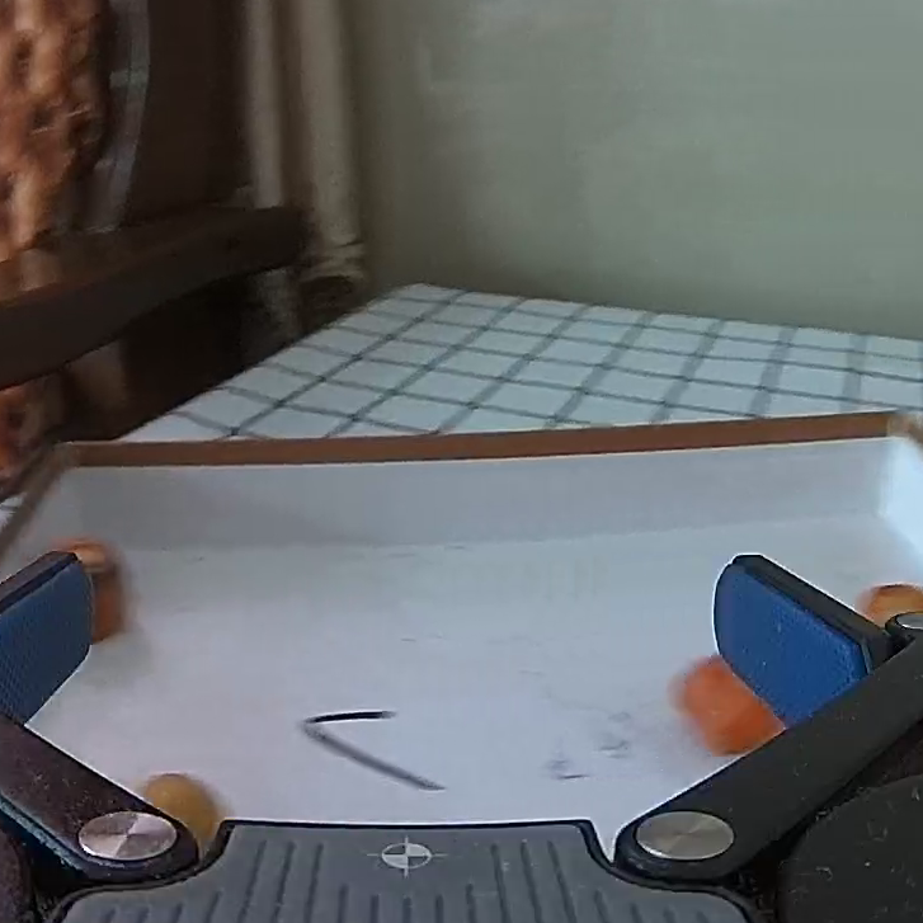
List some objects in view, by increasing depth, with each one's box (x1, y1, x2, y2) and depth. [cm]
1. orange fruit: [138, 773, 225, 848]; 20.2 cm
2. orange fruit: [675, 656, 783, 755]; 22.5 cm

